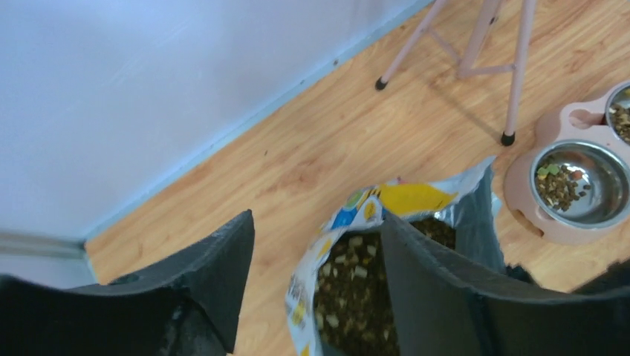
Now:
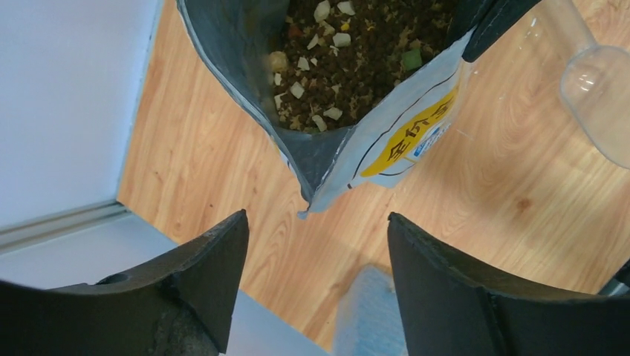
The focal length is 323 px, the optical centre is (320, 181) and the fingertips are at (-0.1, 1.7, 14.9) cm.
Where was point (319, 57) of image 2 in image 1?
[340, 271]
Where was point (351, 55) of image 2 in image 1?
[362, 286]
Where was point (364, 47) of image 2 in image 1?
[372, 286]
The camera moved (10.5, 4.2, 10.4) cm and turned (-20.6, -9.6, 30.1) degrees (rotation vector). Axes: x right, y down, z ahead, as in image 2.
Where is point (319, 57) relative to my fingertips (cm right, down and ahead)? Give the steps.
Match in image 1: (340, 271)
Lens distortion: small
With the camera's turn undone = (340, 271) rotated by (20.6, 9.6, -30.1) degrees = (405, 122)
Shift in x = 405 - 319 = 86 px
Pixels from centre = 405 - 320 = 85 px
Depth = (focal length * move right - pixels from centre * move ahead) / shift = (323 * 10.5 - 85 * 10.4) / 86 = (3391.5 - 884) / 86 = 2507.5 / 86 = 29.2 cm
Right of the camera = (x - centre x) * depth / focal length = (319 - 320) * 29.2 / 323 = -0.1 cm
Down from the camera = (y - centre y) * depth / focal length = (57 - 181) * 29.2 / 323 = -11.2 cm
From the fingertips = (right, down, depth) - fingertips = (-0.1, -11.2, 29.2) - (-0.1, 1.7, 14.9) = (0.0, -12.9, 14.3) cm
Between the fingers? no
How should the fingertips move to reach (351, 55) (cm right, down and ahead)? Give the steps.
Match in image 1: (362, 286)
Lens distortion: small
With the camera's turn undone = (362, 286) rotated by (20.6, 9.6, -30.1) degrees = (433, 124)
Shift in x = 433 - 351 = 82 px
Pixels from centre = 433 - 320 = 113 px
Depth = (focal length * move right - pixels from centre * move ahead) / shift = (323 * 10.5 - 113 * 10.4) / 82 = (3391.5 - 1175.2) / 82 = 2216.3 / 82 = 27.0 cm
Right of the camera = (x - centre x) * depth / focal length = (351 - 320) * 27.0 / 323 = 2.6 cm
Down from the camera = (y - centre y) * depth / focal length = (55 - 181) * 27.0 / 323 = -10.5 cm
From the fingertips = (right, down, depth) - fingertips = (2.6, -10.5, 27.0) - (-0.1, 1.7, 14.9) = (2.7, -12.2, 12.1) cm
Between the fingers? no
